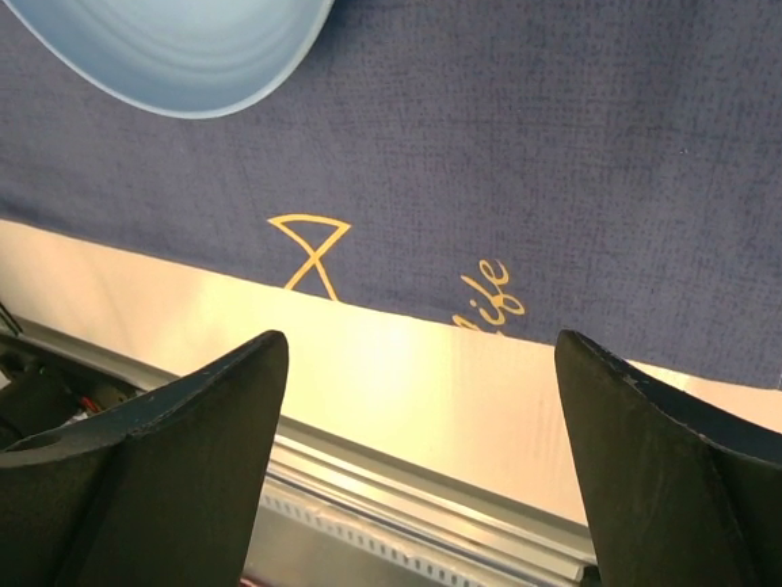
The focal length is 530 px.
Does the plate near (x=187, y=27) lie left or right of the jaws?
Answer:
For the plate near (x=187, y=27), it's left.
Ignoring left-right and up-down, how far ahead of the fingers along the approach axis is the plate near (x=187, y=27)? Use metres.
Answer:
The plate near (x=187, y=27): 0.146 metres.
